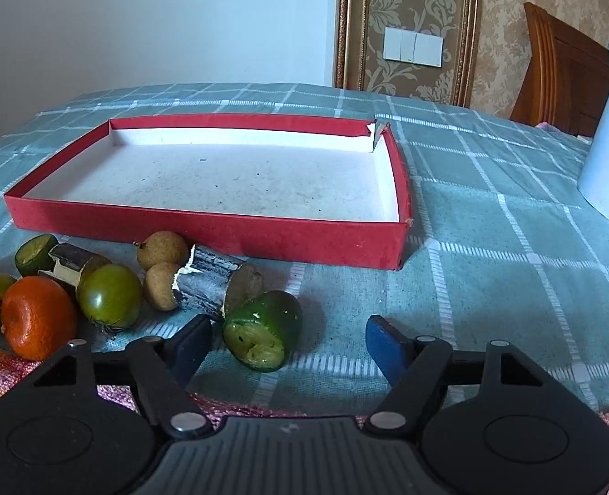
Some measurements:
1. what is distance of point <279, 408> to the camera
13.3 centimetres
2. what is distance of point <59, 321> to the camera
12.4 centimetres
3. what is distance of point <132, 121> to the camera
34.2 centimetres
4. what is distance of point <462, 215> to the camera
26.3 centimetres
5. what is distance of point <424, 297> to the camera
18.8 centimetres
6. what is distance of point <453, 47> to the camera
75.8 centimetres
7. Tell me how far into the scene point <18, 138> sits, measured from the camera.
42.0 centimetres
